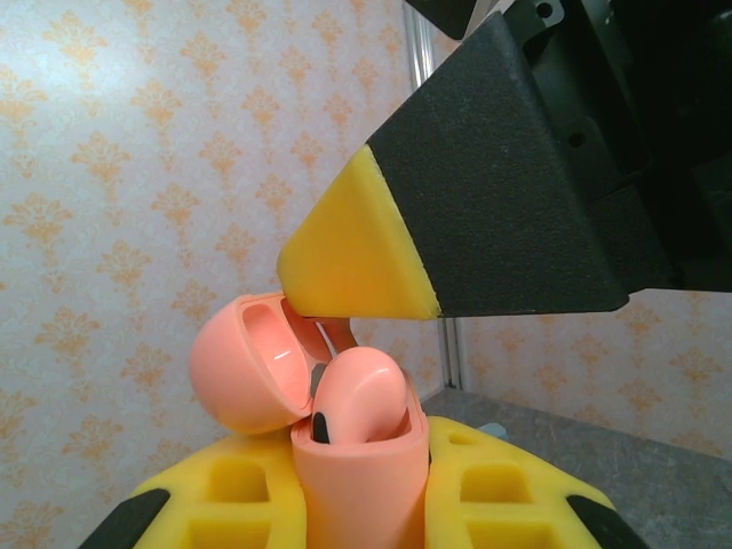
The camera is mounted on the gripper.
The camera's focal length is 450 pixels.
Depth of the salmon-pink earbud at x=358, y=399 from the viewer? Measure in inches. Looks like 2.7 inches.
How far is the open salmon-pink charging case at x=359, y=469 from where the picture was taken? Measure in inches. I'd estimate 2.3 inches.
I'm trying to figure out if pixel x=682, y=340 or pixel x=363, y=108 is closer to the camera. Which? Closer: pixel x=682, y=340
What depth does the camera see pixel x=20, y=127 at? Measure in inches. Estimated at 17.6 inches.
Tell me how much more distant pixel x=553, y=456 is than pixel x=20, y=45. Measure in inches. I'd say 6.8 inches.
